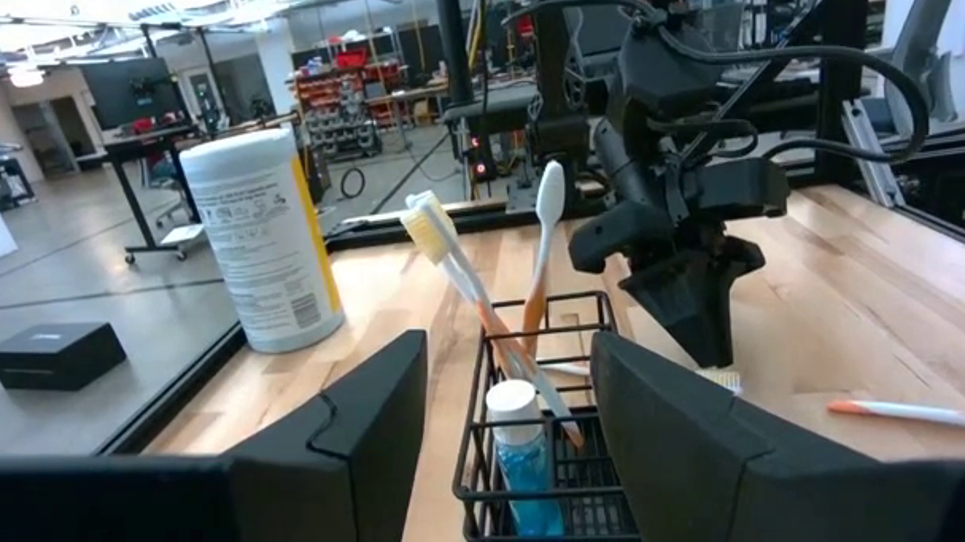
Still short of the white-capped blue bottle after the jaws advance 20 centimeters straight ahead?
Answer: no
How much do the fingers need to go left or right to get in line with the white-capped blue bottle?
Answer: right 1.2 centimeters
